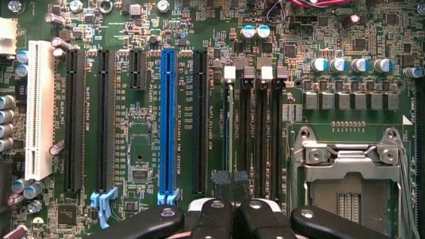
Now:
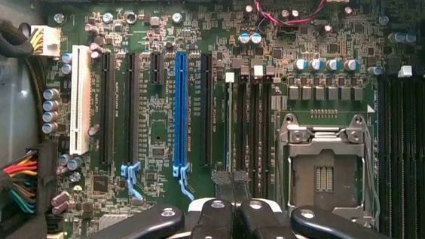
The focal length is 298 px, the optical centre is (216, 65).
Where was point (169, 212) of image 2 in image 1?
on the gripper
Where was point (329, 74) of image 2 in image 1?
[355, 76]
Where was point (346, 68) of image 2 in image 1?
[376, 69]
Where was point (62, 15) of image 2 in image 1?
[18, 3]
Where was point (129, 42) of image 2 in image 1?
[103, 37]
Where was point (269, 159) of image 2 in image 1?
[279, 184]
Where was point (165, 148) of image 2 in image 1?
[148, 171]
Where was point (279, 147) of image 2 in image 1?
[293, 169]
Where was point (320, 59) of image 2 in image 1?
[344, 57]
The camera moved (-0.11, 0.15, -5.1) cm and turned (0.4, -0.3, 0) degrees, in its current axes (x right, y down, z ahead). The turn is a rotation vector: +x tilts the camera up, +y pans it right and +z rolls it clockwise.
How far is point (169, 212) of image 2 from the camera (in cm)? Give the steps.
In image 1: it moves with the camera, so can't triangulate
Depth ≈ 8.6 cm
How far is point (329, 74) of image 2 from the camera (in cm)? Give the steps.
In image 1: (355, 76)
Lens distortion: small
With the camera's turn undone = (355, 76) rotated by (-0.4, 0.3, 0) degrees = (357, 78)
Shift in x = 357 - 329 = 28 px
Pixels from centre = 357 - 216 = 141 px
Depth = (focal length * move right - pixels from centre * move ahead) / shift = (298 * (-0.11) - 141 * (-5.1)) / 28 = (-32.78 - (-719.1)) / 28 = 686.32 / 28 = 24.5 cm
